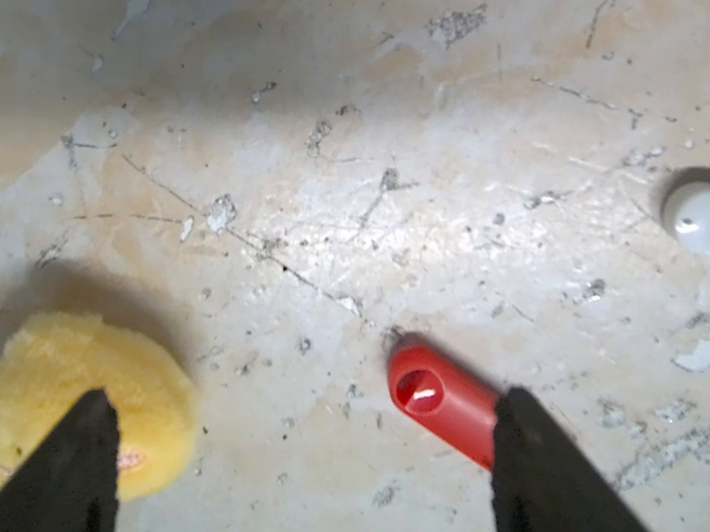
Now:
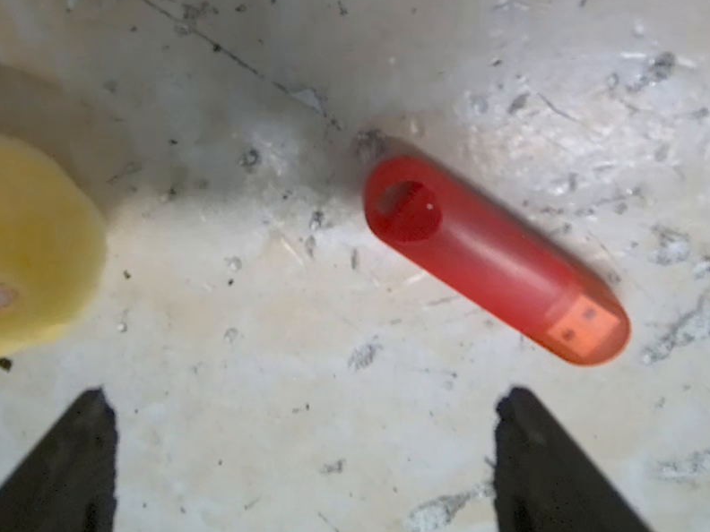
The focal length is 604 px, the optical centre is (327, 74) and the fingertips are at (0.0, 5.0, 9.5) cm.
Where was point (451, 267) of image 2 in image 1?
[451, 431]
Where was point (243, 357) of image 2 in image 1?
[290, 497]
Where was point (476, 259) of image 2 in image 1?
[469, 426]
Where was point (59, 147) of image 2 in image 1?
[166, 337]
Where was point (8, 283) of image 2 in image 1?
[140, 450]
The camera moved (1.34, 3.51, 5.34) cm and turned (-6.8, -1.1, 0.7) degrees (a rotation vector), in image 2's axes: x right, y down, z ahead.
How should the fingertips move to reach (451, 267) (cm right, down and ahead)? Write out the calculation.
In image 1: (451, 431)
Lens distortion: small, but non-square pixels can throw off triangulation
Depth by eye ≈ 12.1 cm
Right of the camera ≈ 2.5 cm
Down from the camera ≈ 3.6 cm
Offset = (right, down, depth) − fingertips = (2.5, 3.6, 12.1) − (0.0, 5.0, 9.5) = (2.5, -1.4, 2.6) cm
Would closing now pinch that exact spot? no
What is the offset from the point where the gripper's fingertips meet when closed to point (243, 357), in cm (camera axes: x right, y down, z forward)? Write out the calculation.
In image 1: (290, 497)
Lens distortion: small
Without the rotation = (290, 497) rotated by (6.8, 1.1, -0.7) degrees = (308, 398)
Shift in x = 308 − 243 = 65 px
Pixels from centre = 308 − 327 = -19 px
Depth = (focal length × move right − pixels from centre × move ahead) / shift = (604 × 1.34 − (-19) × 5.34) / 65 = (809.36 − (-101.46)) / 65 = 910.82 / 65 = 14.0 cm
Right of the camera ≈ -1.9 cm
Down from the camera ≈ 6.2 cm
Offset = (right, down, depth) − fingertips = (-1.9, 6.2, 14.0) − (0.0, 5.0, 9.5) = (-1.9, 1.2, 4.5) cm
Would closing now pinch that exact spot? no
